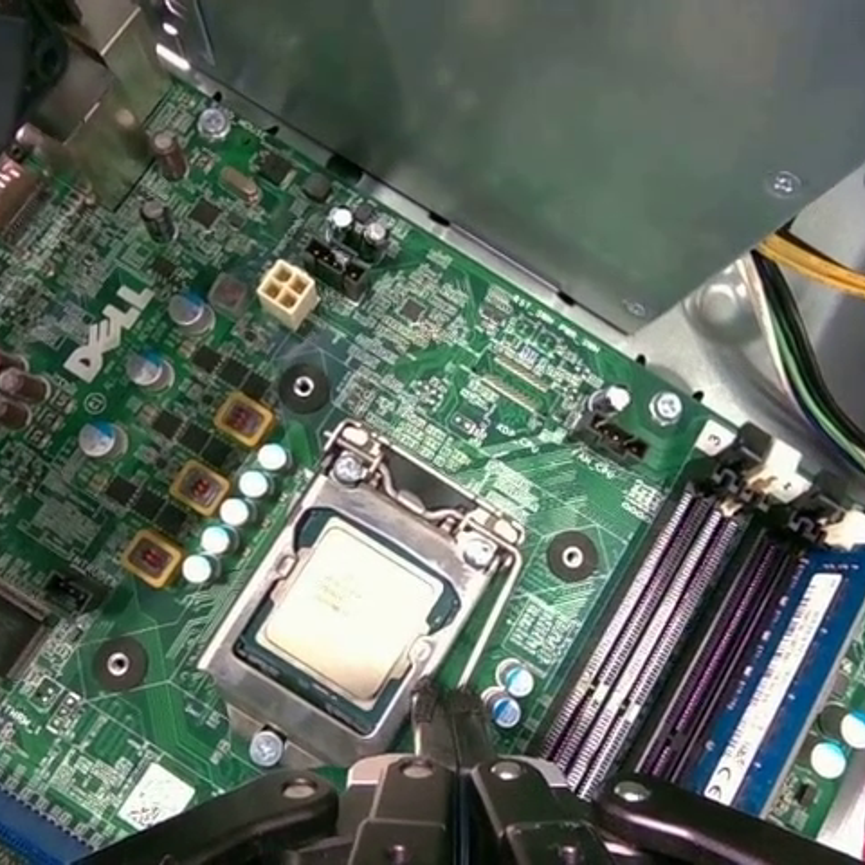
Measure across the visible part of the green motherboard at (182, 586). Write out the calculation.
True span ≈ 15.9 cm
Edges: (42, 812), (410, 223)
Apparent span = √((410 - 42)² + (812 - 223)²) = 695 px
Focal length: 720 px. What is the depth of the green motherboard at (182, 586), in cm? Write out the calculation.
Distance from the camera = focal length · true span / apparent span = 720 · 15.9 / 695 = 16.5 cm
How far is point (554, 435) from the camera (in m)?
0.173
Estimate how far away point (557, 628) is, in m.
0.166
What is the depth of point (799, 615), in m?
0.152
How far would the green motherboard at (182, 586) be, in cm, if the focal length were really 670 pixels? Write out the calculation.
Distance from the camera = focal length · true span / apparent span = 670 · 15.9 / 695 = 15.3 cm
